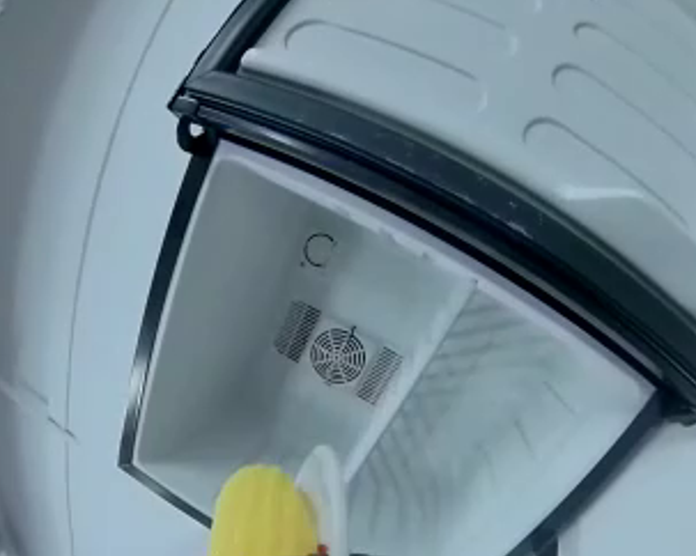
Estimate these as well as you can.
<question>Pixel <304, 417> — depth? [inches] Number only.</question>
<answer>20.1</answer>
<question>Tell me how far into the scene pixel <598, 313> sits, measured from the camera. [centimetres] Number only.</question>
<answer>20.5</answer>
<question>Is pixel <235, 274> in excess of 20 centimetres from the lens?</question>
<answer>yep</answer>
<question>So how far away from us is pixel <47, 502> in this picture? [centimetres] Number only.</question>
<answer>137.5</answer>
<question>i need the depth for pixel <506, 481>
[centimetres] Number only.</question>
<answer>32.8</answer>
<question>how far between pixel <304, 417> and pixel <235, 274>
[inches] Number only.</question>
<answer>10.2</answer>
